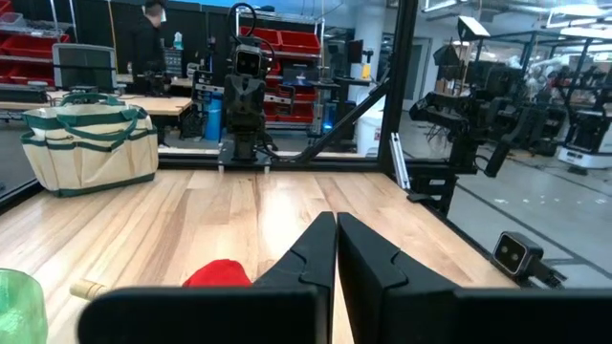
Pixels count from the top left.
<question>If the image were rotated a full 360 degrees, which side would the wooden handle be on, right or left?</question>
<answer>Left.</answer>
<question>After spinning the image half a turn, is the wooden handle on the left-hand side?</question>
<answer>No.</answer>
